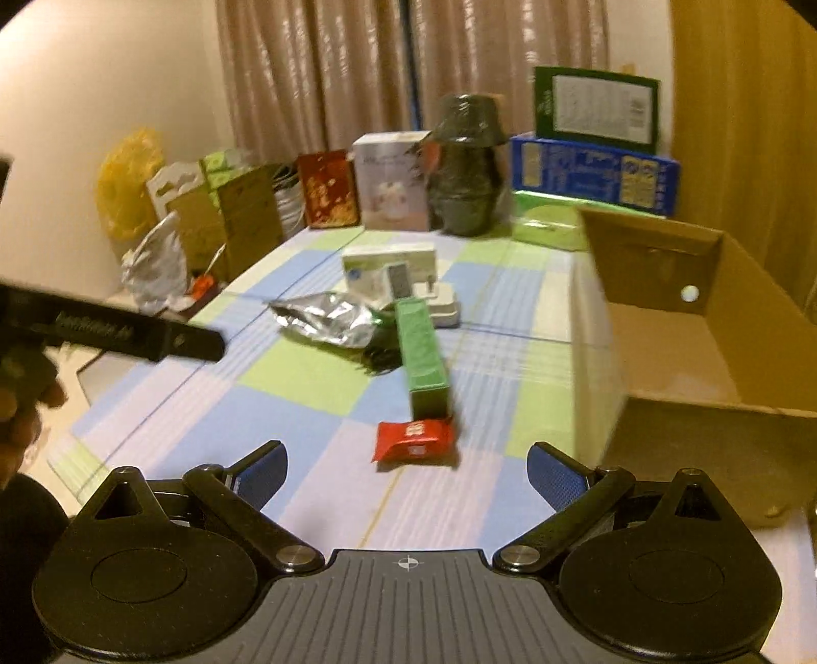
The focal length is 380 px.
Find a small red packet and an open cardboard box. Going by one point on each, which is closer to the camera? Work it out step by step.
Small red packet: at (415, 439), depth ≈ 28.1 cm
Open cardboard box: at (678, 327), depth ≈ 39.5 cm
Depths: 28.1 < 39.5
Closer: small red packet
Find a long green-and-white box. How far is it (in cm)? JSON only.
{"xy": [423, 355], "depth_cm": 30.7}
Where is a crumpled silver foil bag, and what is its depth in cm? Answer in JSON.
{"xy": [327, 319], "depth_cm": 42.4}
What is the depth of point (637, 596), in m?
0.04
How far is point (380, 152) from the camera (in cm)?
60.4
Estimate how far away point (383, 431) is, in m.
0.30
